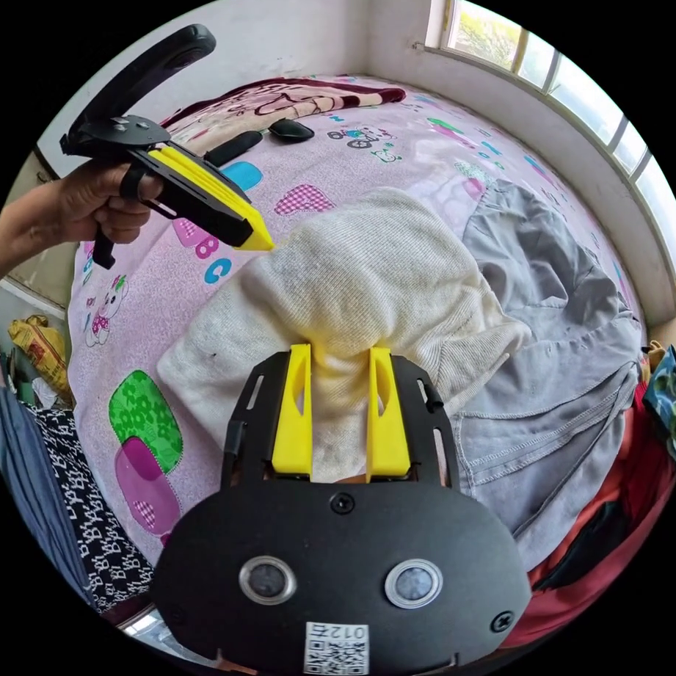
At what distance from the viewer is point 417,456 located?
6.0cm

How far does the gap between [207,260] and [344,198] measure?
25.9 centimetres

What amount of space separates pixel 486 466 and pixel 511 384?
118mm

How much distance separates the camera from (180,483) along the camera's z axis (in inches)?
7.51

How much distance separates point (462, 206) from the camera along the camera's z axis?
0.340m

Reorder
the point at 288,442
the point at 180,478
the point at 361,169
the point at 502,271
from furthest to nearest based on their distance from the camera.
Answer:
the point at 361,169 → the point at 502,271 → the point at 180,478 → the point at 288,442

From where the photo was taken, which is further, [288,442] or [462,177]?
[462,177]

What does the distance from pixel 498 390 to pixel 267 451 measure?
297mm

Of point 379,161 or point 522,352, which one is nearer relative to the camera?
point 522,352

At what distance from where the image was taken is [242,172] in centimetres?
35.3

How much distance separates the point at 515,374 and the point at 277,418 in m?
0.310

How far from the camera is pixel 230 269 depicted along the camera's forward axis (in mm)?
278

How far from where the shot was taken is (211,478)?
0.198m

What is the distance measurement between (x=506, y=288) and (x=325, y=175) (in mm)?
394

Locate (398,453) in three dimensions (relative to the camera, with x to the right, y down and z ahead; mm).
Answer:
(21, 39, 61)

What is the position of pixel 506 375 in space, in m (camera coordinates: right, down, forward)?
(0.233, 0.050, 0.225)

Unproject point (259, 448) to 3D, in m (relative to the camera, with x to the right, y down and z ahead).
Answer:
(-0.027, 0.037, 0.061)

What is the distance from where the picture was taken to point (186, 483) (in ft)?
0.630

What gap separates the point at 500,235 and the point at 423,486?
19.00 inches

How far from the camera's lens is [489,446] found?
0.213 meters

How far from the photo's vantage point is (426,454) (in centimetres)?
6.0

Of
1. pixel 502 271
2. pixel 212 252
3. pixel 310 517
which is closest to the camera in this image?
pixel 310 517

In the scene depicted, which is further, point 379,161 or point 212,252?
point 379,161
